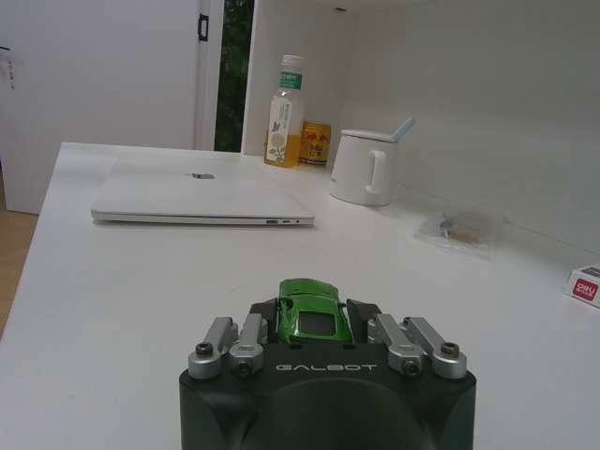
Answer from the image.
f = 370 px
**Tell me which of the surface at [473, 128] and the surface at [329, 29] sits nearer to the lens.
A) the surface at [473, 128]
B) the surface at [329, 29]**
A) the surface at [473, 128]

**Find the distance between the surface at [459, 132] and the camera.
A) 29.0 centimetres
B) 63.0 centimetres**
B) 63.0 centimetres

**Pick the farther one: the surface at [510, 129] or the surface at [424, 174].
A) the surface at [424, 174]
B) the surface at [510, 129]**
A) the surface at [424, 174]

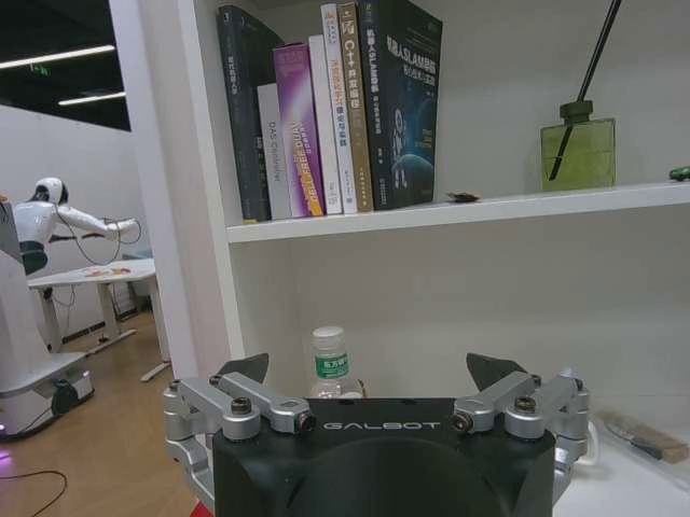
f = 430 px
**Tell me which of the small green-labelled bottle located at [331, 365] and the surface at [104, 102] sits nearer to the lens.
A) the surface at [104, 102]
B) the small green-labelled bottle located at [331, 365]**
B) the small green-labelled bottle located at [331, 365]

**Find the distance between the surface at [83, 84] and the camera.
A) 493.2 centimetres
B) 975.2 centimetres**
A) 493.2 centimetres

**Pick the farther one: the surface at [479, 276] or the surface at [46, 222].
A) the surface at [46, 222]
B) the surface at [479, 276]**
A) the surface at [46, 222]

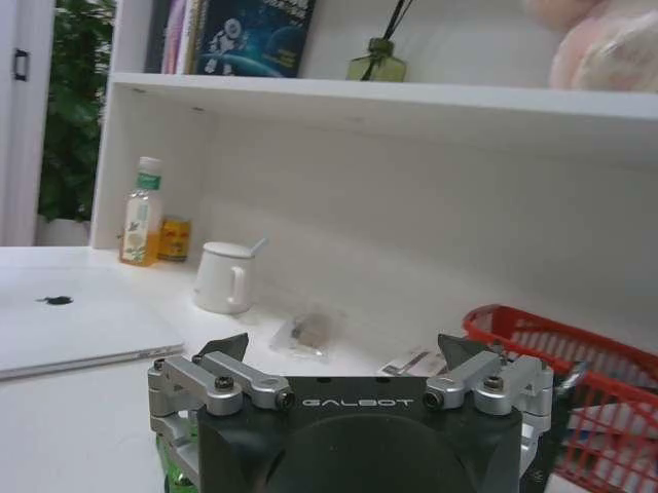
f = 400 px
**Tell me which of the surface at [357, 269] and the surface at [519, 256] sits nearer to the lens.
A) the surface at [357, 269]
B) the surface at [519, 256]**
B) the surface at [519, 256]

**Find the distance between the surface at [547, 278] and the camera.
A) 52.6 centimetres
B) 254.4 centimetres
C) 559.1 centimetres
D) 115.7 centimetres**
A) 52.6 centimetres

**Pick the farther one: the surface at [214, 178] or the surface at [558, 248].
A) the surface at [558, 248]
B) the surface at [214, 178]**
B) the surface at [214, 178]

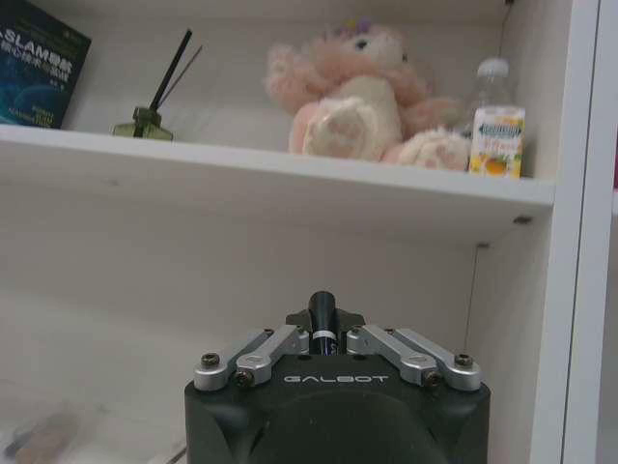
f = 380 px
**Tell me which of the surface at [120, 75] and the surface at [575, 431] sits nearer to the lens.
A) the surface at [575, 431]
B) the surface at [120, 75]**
A) the surface at [575, 431]

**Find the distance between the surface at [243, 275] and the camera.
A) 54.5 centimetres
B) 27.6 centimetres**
A) 54.5 centimetres

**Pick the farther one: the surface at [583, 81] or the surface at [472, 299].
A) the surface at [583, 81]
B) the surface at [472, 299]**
B) the surface at [472, 299]

